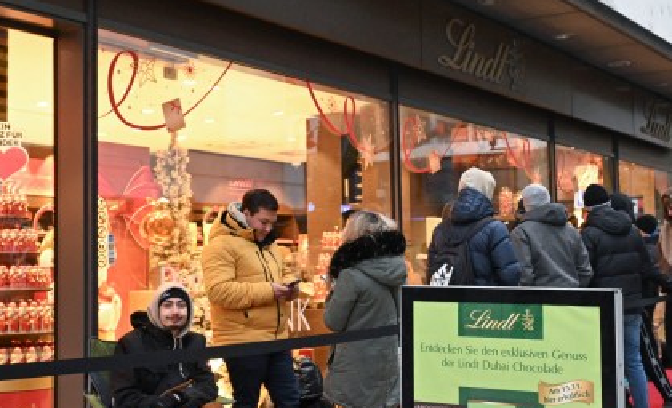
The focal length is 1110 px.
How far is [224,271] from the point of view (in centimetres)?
685

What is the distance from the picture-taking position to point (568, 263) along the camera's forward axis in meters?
8.08

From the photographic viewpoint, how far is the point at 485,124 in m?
11.7

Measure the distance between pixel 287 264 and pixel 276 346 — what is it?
3723 millimetres

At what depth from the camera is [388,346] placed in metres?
5.86

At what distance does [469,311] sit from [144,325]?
9.99 ft

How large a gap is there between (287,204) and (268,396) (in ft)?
6.10

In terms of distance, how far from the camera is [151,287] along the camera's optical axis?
7.59 m

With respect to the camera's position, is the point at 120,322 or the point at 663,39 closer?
the point at 120,322

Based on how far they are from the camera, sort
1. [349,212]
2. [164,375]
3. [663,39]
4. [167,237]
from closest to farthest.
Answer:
1. [164,375]
2. [167,237]
3. [349,212]
4. [663,39]

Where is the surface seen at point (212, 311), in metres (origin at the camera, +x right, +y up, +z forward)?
(-0.80, -0.69, 7.10)

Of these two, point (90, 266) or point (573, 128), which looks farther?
point (573, 128)

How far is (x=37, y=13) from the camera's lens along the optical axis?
20.0 feet

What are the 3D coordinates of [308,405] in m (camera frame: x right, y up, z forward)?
(-0.20, -1.40, 7.72)

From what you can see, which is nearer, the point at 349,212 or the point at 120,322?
the point at 120,322

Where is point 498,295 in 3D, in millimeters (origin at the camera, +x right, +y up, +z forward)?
(522, -294, 3605)

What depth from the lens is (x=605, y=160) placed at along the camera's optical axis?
1540 centimetres

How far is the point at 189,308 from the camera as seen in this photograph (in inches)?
247

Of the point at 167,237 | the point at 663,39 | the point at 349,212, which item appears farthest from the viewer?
the point at 663,39

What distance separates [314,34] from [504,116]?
15.0 feet

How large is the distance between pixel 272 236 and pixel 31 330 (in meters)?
1.61

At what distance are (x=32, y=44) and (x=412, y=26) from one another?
13.1ft

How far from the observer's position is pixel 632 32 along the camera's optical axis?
1160cm
